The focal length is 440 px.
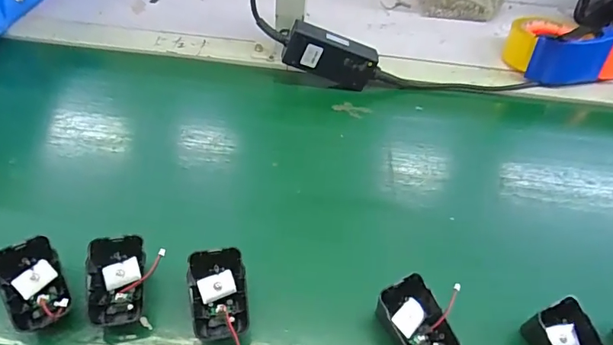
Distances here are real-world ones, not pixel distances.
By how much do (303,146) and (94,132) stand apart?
285 millimetres

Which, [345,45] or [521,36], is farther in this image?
[521,36]

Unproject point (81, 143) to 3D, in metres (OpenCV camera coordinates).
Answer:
(-0.249, -0.032, 0.492)

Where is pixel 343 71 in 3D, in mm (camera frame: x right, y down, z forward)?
(47, -128, 563)

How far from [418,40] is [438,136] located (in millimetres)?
170

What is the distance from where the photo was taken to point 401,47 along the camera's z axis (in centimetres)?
68.1

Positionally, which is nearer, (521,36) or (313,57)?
(313,57)

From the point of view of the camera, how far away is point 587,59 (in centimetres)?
60.1

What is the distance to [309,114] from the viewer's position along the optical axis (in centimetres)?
65.1

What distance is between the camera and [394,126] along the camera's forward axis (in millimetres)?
637

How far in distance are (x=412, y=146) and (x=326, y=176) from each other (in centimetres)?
13.2

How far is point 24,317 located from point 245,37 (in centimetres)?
45.7

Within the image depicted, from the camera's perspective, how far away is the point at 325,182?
0.668 m

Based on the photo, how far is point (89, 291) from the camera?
1.143ft

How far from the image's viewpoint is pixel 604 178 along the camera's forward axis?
1.673ft

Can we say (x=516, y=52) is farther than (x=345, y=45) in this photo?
Yes

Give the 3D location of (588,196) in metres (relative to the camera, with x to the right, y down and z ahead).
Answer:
(0.313, 0.027, 0.493)

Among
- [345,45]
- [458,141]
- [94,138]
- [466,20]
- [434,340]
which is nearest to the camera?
[434,340]

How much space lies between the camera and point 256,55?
0.621 m

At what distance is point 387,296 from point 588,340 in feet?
0.545

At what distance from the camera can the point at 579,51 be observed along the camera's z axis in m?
0.588

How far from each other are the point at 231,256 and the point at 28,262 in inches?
6.33

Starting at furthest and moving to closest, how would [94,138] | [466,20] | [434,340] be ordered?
[466,20] > [94,138] > [434,340]
